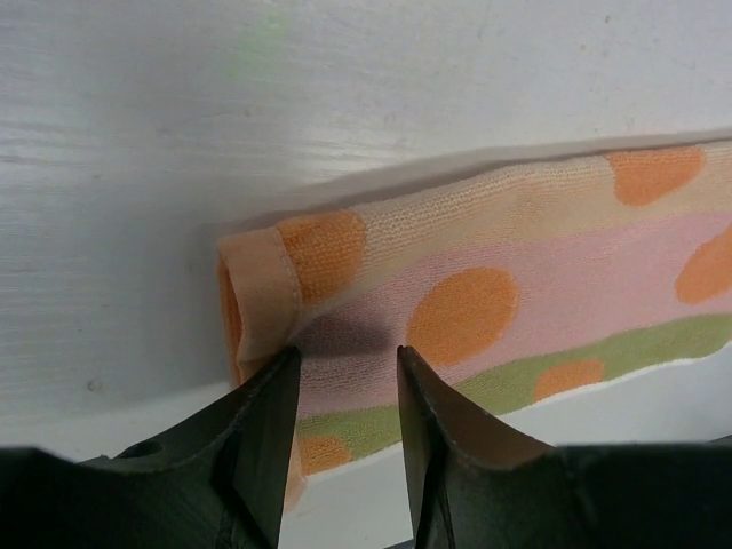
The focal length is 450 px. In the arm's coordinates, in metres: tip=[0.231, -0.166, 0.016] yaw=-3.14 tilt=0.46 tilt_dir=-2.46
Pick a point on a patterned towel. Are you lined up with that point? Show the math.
Patterned towel: at (540, 280)
Going straight down, the gripper lands at: (345, 344)
Offset right in the image ≈ 0.081 m
Offset up in the image ≈ 0.007 m
Image right, in the arm's axes = (cos(yaw), sin(yaw)) = (cos(-3.14), sin(-3.14)) = (-1.000, -0.002)
Image up, in the arm's axes = (-sin(yaw), cos(yaw)) = (0.002, -1.000)
Move = offset right * image right + offset up * image up = 0.081 * (-1.000, -0.002) + 0.007 * (0.002, -1.000) = (-0.081, -0.007) m
Target = tip + move = (0.231, -0.166) + (-0.081, -0.007) = (0.150, -0.173) m
Distance to move = sqrt((-0.081)^2 + (-0.007)^2) = 0.081 m
Lined up (within 0.02 m)? 0.081 >= 0.02, so no
